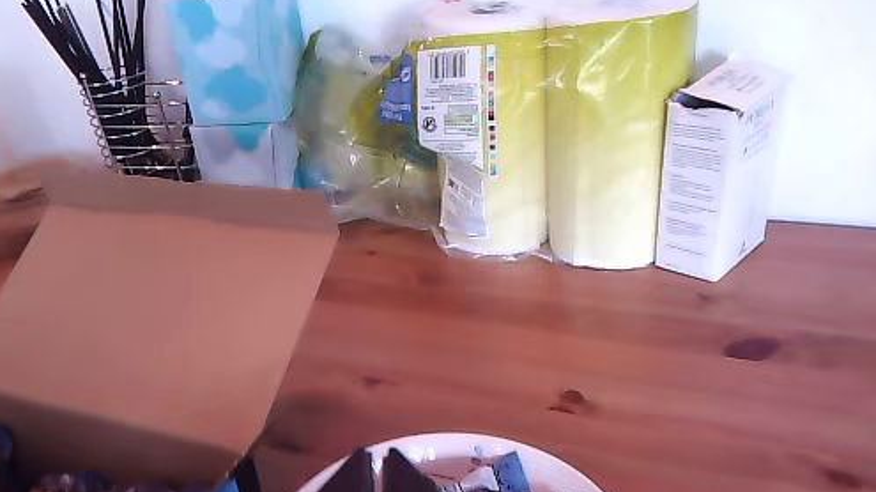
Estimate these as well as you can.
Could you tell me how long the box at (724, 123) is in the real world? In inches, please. Approx. 7.0 in
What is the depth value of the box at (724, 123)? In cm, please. Approx. 59.8 cm
